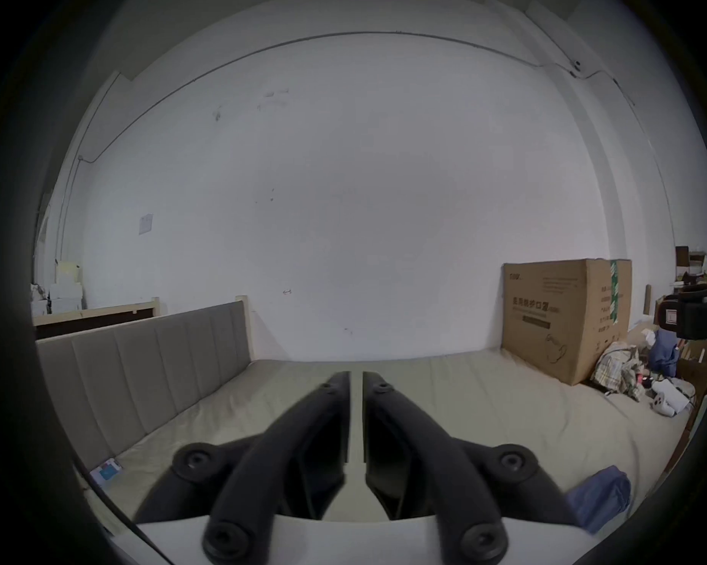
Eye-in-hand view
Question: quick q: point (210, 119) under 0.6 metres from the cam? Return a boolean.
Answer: false

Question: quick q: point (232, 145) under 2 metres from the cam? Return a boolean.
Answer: true

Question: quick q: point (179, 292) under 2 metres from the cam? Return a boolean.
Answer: true

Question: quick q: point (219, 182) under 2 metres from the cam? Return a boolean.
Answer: true

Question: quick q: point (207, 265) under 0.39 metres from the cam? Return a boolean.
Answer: false

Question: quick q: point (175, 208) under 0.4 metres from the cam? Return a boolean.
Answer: false

